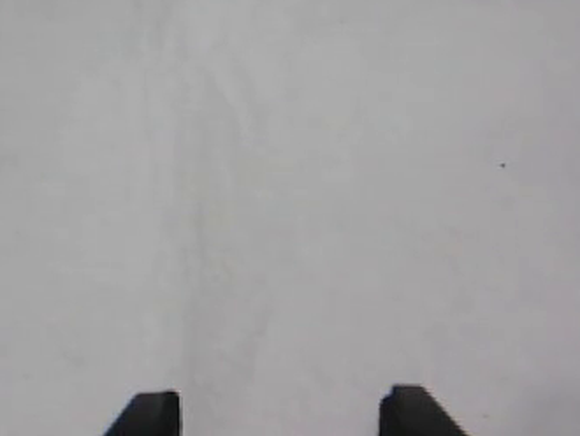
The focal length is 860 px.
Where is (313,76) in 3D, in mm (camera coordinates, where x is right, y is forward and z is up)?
(8, 300, 49)

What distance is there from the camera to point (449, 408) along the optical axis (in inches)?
8.42

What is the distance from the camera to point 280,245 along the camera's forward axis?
0.254 m

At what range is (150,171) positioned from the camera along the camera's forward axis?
280mm

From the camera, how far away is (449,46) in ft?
0.988

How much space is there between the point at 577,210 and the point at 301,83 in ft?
0.335

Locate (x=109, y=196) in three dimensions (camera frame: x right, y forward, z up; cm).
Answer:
(-5.7, 27.4, 0.7)

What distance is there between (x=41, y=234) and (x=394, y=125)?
11.7 cm

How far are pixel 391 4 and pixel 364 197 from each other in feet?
0.311

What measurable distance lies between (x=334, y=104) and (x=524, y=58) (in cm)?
6.5

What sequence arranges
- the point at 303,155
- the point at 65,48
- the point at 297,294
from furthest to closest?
1. the point at 65,48
2. the point at 303,155
3. the point at 297,294

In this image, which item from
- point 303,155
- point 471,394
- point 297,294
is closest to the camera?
point 471,394

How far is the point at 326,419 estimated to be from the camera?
216 mm

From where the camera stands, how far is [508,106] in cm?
27.9

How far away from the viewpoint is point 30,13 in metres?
0.344

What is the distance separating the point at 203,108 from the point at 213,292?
0.256 ft

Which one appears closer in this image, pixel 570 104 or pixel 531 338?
pixel 531 338

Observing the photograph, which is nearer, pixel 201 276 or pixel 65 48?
pixel 201 276

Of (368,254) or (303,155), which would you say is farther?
(303,155)

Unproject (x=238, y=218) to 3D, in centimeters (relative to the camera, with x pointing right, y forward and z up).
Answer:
(-1.6, 26.2, 0.0)

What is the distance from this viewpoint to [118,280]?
0.252m

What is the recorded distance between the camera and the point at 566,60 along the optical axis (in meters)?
0.289
